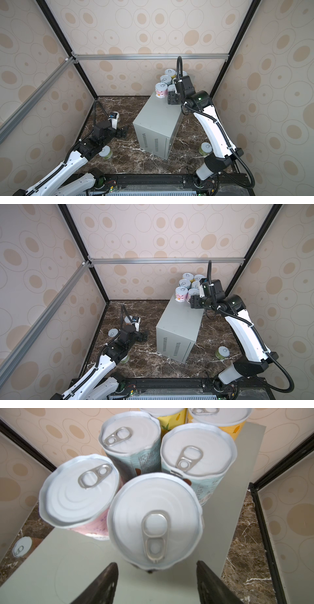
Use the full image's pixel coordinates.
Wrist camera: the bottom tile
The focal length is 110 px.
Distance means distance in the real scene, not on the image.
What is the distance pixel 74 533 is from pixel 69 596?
0.215 feet

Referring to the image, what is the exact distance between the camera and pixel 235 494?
15.6cm

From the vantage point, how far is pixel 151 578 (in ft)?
0.40

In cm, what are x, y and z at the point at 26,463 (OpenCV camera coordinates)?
(-70.1, -20.7, 58.9)

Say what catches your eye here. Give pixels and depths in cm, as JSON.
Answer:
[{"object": "pink can", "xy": [79, 491], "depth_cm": 10.2}]

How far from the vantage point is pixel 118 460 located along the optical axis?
12.4cm

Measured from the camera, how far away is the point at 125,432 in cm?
13.2

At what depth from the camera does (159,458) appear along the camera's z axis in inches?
5.75

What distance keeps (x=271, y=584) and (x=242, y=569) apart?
9.6 centimetres

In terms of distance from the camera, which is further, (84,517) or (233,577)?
(233,577)

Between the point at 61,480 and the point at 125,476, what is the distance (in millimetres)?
67

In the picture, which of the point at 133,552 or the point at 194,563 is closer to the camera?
the point at 133,552

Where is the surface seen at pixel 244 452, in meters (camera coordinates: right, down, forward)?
(0.148, -0.084, 0.185)

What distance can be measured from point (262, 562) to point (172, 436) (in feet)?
1.83

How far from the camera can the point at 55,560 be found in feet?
0.45

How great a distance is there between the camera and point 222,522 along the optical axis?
0.14 m

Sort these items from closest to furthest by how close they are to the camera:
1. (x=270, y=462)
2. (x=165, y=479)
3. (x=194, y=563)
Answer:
(x=165, y=479) < (x=194, y=563) < (x=270, y=462)

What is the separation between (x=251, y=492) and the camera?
0.56 metres
